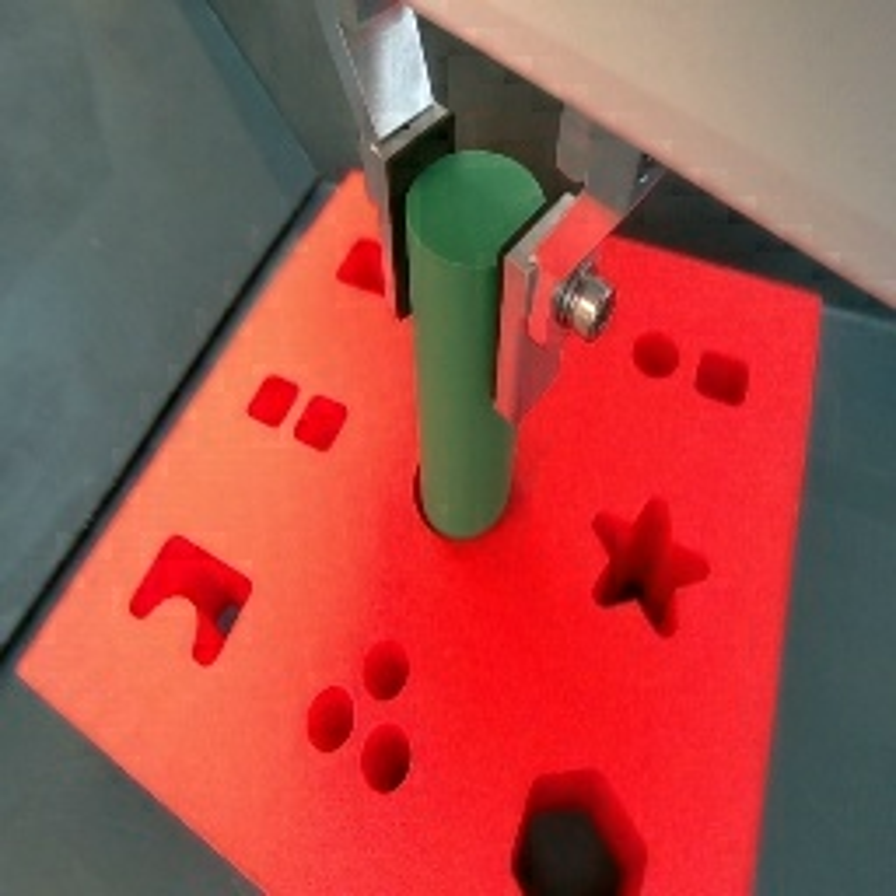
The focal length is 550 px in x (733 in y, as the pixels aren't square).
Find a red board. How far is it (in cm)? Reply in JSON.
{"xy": [337, 694], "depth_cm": 17.0}
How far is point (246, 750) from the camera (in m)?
0.163
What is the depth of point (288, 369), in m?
0.231
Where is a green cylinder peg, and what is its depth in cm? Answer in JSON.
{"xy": [463, 211], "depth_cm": 12.0}
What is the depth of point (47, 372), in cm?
26.8
